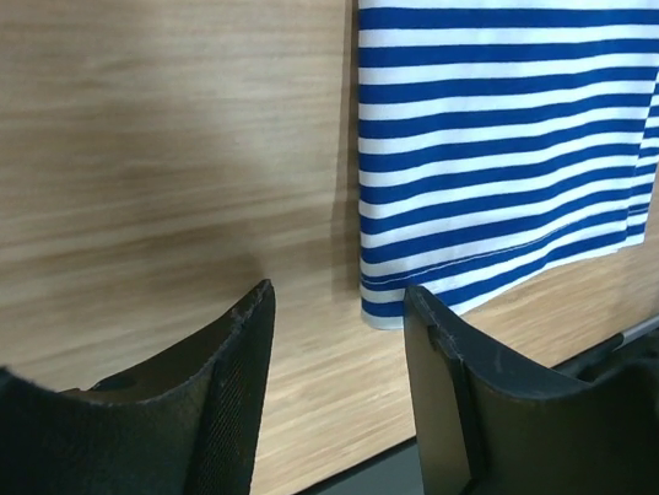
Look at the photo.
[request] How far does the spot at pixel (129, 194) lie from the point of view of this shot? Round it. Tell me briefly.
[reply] That's 5 inches.
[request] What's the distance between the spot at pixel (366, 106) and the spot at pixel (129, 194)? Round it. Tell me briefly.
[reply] Roughly 3 inches in a straight line.
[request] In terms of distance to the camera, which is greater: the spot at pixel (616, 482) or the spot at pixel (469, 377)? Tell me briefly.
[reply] The more distant is the spot at pixel (469, 377).
